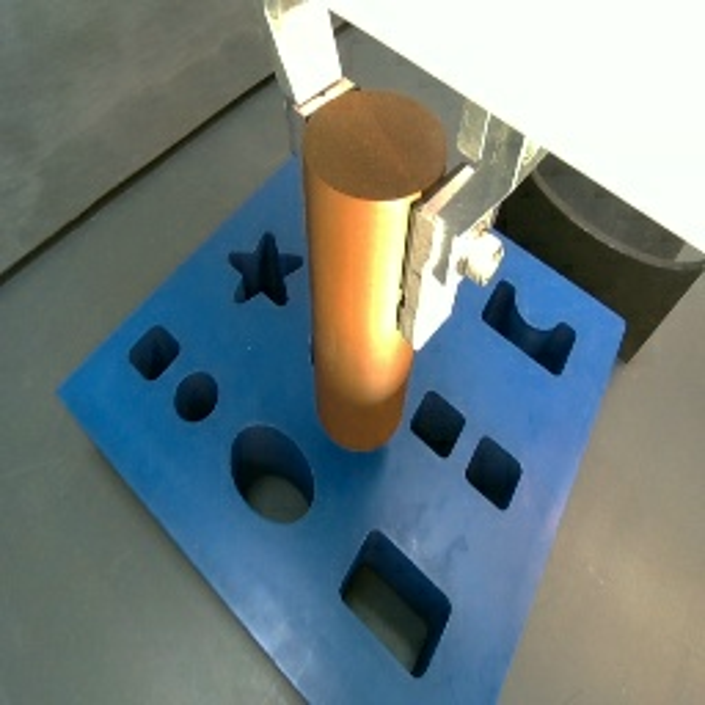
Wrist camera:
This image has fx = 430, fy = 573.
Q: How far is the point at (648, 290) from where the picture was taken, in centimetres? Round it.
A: 27 cm
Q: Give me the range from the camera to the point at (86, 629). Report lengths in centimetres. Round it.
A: 22 cm
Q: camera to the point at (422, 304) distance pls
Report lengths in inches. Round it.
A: 5 in
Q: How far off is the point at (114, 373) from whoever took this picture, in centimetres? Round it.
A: 22 cm
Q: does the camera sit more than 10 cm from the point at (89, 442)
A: Yes
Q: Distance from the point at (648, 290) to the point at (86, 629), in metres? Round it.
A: 0.36 m
